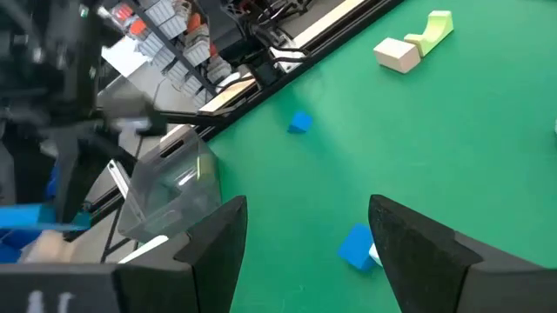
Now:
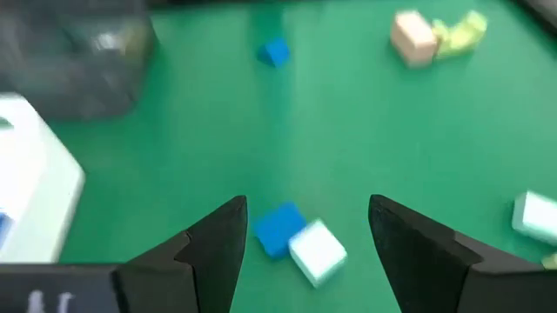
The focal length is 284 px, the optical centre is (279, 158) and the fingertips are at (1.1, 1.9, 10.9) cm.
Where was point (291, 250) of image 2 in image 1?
[376, 261]
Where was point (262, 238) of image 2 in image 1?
[349, 259]
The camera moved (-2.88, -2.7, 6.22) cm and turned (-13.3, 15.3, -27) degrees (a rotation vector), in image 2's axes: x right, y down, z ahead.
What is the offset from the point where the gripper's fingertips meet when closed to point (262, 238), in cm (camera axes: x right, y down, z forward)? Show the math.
In image 1: (349, 259)
Lens distortion: small
Corrected for the turn = (349, 259) rotated by (13.3, -15.3, 27) degrees = (238, 193)
Parallax in y = 193 - 238 = -45 px
Pixels from centre = 193 - 158 = 35 px
Depth = (focal length * move down - pixels from centre * move ahead) / parallax = (284 * (-2.7) - 35 * 6.22) / (-45) = (-766.8 - 217.7) / (-45) = -984.5 / (-45) = 21.9 cm
Right of the camera = (x - centre x) * depth / focal length = (262 - 279) * 21.9 / 284 = -1.3 cm
Down from the camera = (y - centre y) * depth / focal length = (238 - 158) * 21.9 / 284 = 6.2 cm
From the fingertips = (right, down, depth) - fingertips = (-1.3, 6.2, 21.9) - (1.1, 1.9, 10.9) = (-2.4, 4.3, 11.0) cm
Between the fingers? no
